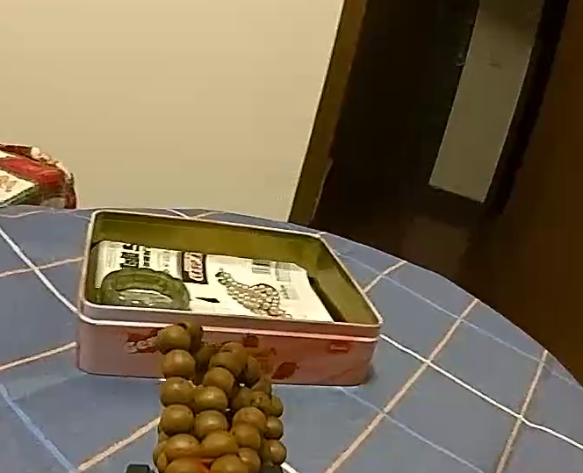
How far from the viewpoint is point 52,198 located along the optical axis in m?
0.639

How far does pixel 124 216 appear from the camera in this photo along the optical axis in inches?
16.72

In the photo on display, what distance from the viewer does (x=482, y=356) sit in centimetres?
44.6

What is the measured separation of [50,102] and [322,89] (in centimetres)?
78.1

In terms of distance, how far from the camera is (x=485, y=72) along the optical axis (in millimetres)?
3145

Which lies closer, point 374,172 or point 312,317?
point 312,317

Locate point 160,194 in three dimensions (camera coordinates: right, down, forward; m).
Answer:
(-0.388, -0.132, 1.592)

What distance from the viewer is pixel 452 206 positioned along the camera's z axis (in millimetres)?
3495

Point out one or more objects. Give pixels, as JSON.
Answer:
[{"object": "open pink tin", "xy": [226, 301]}]

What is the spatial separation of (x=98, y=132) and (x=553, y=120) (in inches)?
58.41

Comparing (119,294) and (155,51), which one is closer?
(119,294)

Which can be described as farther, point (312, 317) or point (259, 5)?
point (259, 5)

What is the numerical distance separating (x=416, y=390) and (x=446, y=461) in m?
0.071

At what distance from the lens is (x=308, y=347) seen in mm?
341

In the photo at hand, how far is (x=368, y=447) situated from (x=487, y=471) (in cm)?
8.7

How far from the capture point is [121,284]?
1.301ft

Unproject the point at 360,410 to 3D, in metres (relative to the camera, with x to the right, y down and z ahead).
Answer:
(0.048, 0.112, 0.342)

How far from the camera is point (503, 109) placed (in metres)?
3.249
